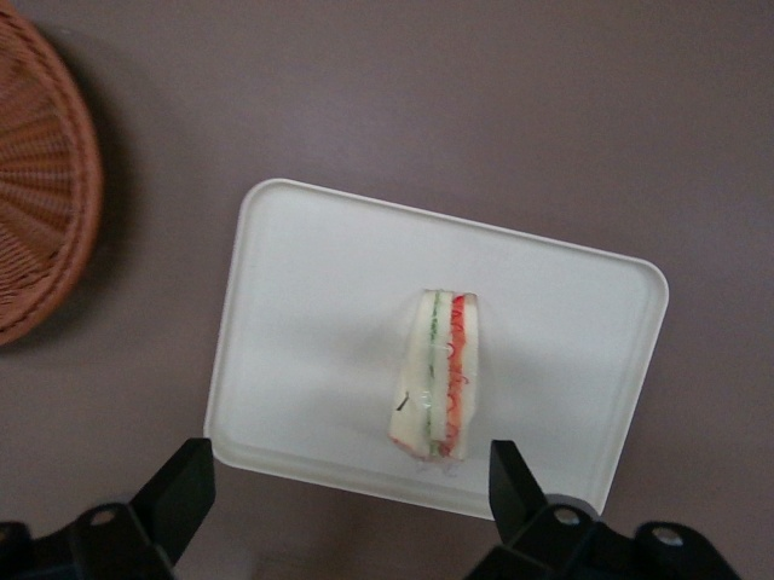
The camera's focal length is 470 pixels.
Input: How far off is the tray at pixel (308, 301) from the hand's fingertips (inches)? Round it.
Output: Close to 10in.
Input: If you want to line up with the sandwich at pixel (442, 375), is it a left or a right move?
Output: Right, as far as I can tell.
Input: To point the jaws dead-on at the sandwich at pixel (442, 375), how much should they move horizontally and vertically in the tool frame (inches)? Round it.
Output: Go 2in to the right and 2in down.
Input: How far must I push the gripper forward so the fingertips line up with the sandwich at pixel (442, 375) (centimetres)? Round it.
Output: Close to 23cm.
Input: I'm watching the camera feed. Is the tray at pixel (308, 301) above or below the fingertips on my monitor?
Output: In the frame, the tray at pixel (308, 301) is above the fingertips.
